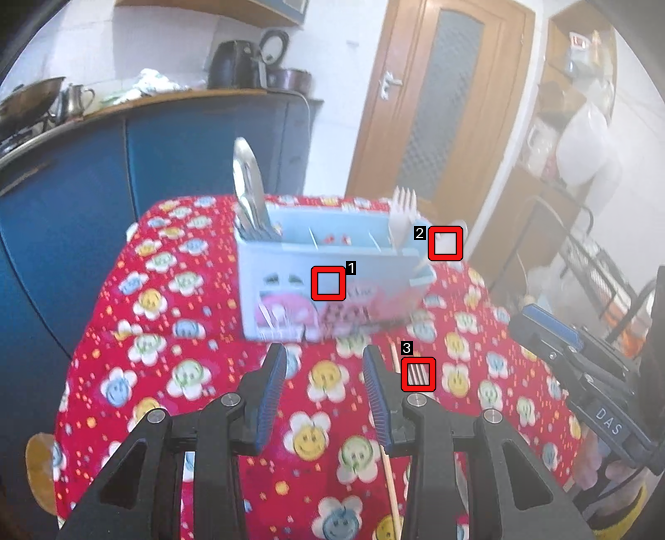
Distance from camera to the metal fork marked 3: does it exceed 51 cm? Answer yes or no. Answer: no
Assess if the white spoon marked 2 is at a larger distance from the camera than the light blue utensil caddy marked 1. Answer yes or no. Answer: yes
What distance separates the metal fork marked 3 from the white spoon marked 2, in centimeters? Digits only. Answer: 13.9
